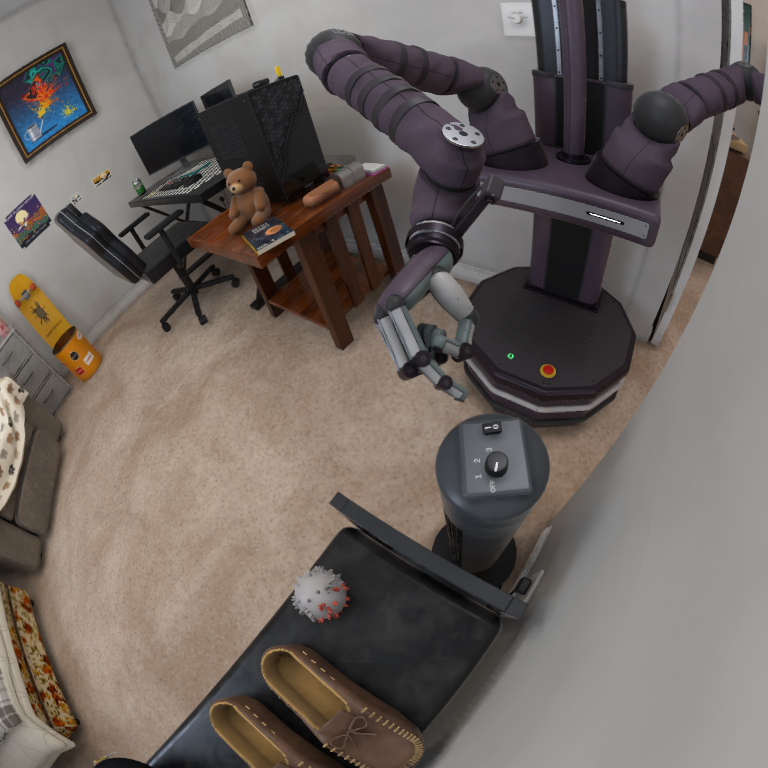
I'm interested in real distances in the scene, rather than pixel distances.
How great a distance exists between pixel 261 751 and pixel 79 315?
2.978 metres

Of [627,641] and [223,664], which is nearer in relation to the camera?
[627,641]

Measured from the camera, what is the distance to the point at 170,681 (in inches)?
30.47

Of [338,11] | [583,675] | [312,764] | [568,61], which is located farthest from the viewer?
[338,11]

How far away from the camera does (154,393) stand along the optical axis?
5.346 feet

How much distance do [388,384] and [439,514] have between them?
1.759ft

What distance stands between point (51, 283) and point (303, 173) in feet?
7.335

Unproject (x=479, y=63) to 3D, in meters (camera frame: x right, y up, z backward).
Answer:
(0.308, 1.033, -0.787)

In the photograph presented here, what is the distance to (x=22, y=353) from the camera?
4.866 feet

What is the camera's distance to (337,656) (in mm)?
432

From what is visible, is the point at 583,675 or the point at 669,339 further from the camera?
the point at 669,339

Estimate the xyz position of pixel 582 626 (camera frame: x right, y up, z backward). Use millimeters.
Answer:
(177, -216, -230)

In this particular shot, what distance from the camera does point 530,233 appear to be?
122.4 centimetres

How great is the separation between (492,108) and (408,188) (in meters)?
0.881

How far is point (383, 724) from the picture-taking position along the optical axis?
12.42 inches

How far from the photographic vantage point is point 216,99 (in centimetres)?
126.1

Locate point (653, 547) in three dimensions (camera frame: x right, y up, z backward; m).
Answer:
(0.196, -0.119, -0.187)

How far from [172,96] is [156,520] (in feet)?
8.696

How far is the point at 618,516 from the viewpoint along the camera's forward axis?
1.036 feet

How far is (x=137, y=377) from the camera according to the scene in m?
1.753

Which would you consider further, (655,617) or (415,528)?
(415,528)

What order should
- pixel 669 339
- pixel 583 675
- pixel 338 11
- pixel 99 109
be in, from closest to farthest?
pixel 583 675 → pixel 338 11 → pixel 669 339 → pixel 99 109

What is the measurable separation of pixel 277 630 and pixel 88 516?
1.518 metres
